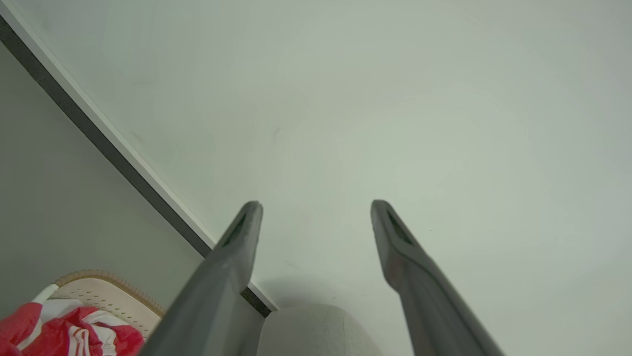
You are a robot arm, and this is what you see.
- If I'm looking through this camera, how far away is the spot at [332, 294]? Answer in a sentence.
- The distance between the lens and the spot at [332, 294] is 838 mm.
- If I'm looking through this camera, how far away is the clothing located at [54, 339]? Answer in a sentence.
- The distance between the lens and the clothing located at [54, 339] is 313 mm.
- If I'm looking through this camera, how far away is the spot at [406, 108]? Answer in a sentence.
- The distance between the lens and the spot at [406, 108] is 545 mm.
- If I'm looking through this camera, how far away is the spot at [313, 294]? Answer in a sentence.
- The distance between the lens and the spot at [313, 294] is 839 mm.
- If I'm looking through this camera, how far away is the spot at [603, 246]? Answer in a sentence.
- The distance between the lens and the spot at [603, 246] is 725 mm.
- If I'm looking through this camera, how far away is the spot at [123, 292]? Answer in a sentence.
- The distance between the lens and the spot at [123, 292] is 375 mm.
